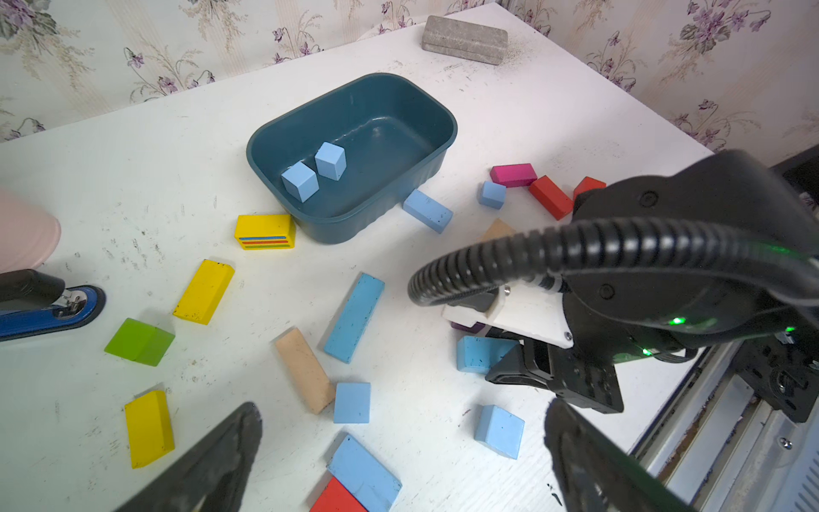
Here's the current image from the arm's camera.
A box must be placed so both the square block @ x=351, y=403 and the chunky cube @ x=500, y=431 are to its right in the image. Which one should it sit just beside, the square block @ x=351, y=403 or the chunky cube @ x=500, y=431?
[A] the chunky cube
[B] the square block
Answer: B
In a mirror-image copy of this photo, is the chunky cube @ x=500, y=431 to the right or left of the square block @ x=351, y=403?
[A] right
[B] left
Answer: B
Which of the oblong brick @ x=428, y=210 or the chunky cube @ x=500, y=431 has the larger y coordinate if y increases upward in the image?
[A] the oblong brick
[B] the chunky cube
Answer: A
